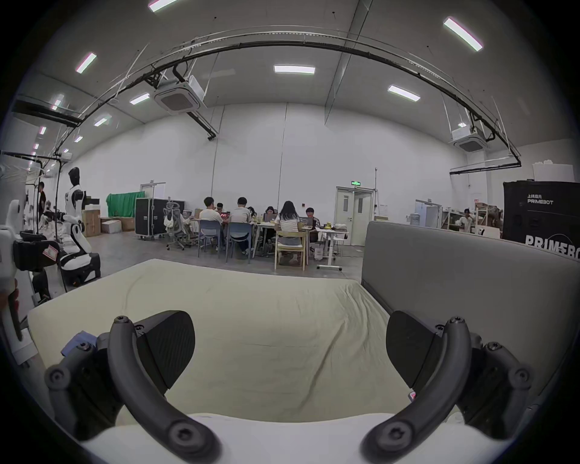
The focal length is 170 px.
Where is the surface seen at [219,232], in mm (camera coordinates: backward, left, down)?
(-3441, 1481, 2)

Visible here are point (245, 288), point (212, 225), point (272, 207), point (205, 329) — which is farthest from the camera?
point (272, 207)

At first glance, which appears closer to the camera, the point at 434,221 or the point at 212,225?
the point at 212,225

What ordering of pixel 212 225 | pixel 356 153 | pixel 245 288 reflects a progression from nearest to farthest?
pixel 245 288
pixel 212 225
pixel 356 153

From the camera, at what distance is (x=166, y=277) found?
105.4 centimetres

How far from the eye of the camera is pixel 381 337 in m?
0.618

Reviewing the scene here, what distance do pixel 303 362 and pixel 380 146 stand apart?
7.507 m

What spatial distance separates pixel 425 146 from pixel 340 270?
7.465 meters

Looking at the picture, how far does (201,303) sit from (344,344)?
2.473 feet

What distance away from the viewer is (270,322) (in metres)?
0.748

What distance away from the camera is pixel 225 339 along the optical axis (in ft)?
1.912

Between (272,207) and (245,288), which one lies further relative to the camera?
(272,207)

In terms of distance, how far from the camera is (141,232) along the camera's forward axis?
158.71 inches

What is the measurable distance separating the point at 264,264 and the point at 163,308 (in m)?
2.685

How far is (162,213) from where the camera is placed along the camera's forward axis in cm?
459.5

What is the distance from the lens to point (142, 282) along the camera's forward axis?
0.880m

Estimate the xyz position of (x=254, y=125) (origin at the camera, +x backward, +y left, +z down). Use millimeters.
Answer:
(-5723, 1352, -4110)

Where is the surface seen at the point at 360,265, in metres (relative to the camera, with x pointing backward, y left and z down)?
(-3.689, -1.609, 0.763)

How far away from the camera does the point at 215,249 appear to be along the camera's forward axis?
13.804 ft

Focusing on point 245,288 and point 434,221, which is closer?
point 245,288

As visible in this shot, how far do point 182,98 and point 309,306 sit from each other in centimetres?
413.8

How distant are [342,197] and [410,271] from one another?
19.009ft

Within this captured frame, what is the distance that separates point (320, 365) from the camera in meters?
0.490
